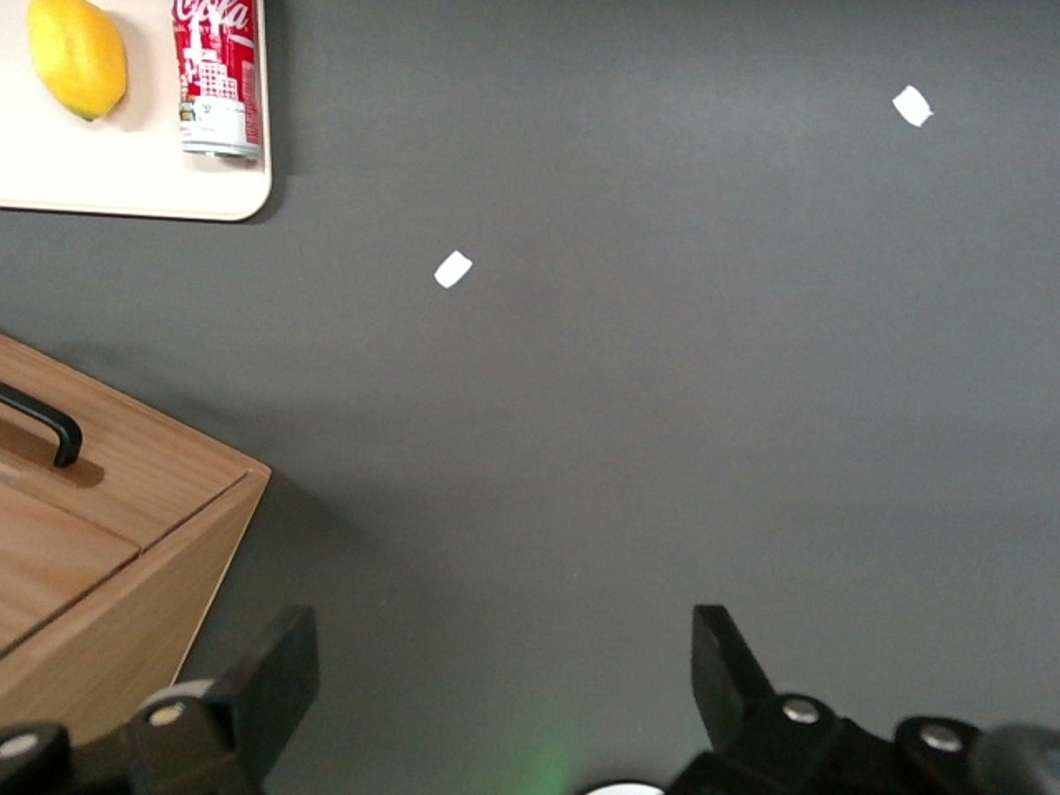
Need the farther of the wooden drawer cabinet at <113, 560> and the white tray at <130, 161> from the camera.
the white tray

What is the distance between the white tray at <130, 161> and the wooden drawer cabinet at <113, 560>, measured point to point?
0.316 meters

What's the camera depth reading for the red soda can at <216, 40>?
0.445 meters

